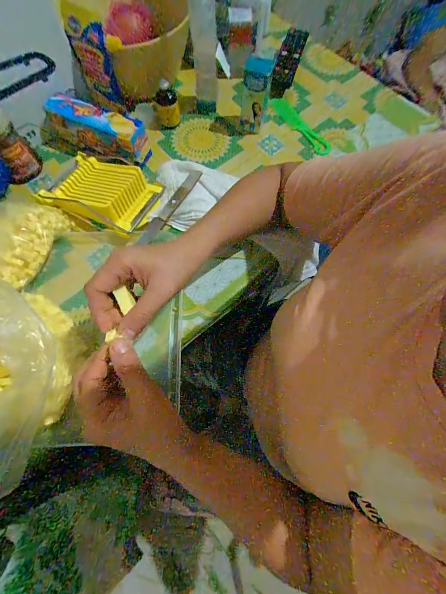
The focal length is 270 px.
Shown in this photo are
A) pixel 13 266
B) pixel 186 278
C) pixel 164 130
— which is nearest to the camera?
pixel 186 278

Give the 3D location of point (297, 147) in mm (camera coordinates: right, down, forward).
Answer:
(146, -293, 519)

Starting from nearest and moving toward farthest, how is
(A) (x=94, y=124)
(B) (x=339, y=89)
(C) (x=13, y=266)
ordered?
(C) (x=13, y=266), (A) (x=94, y=124), (B) (x=339, y=89)

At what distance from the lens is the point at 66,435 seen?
1.101 ft

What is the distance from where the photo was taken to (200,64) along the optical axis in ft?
1.727

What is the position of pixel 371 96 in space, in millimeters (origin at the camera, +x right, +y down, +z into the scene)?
(324, -437, 577)

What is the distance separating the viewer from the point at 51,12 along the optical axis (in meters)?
0.407

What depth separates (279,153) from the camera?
0.516 m

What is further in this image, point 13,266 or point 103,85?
point 103,85

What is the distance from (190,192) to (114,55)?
241 mm

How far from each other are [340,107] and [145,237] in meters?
0.514

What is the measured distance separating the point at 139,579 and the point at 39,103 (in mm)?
866

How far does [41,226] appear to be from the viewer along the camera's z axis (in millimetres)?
395

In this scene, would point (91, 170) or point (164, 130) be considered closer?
point (91, 170)

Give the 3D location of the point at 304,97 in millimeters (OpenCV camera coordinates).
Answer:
(173, -426, 565)

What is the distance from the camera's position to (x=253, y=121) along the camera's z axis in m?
0.512

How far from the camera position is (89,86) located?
479 mm

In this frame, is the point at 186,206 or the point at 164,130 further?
the point at 164,130

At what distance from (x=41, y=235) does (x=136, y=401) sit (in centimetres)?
28.1

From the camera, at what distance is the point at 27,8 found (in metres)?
0.395

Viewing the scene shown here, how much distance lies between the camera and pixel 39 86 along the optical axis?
44.8 centimetres

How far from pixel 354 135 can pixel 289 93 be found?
6.54 inches

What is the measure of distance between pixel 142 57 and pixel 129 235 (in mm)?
317
